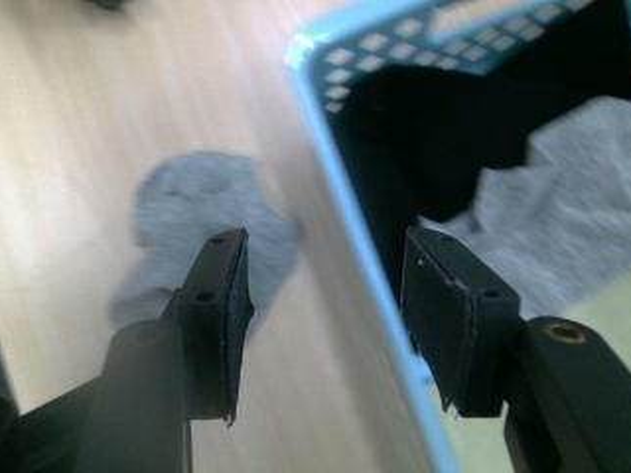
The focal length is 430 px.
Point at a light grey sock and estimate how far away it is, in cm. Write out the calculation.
Location: (578, 213)
Endpoints: (537, 130), (618, 272)
Size in pixels = √((618 - 537)² + (272 - 130)²) = 163 px
Actual size ≈ 7.9 cm
Distance = focal length · actual size / size in pixels = 430 · 7.9 / 163 = 20.8 cm
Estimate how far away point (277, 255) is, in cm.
23.5
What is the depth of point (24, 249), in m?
0.246
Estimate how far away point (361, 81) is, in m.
0.194
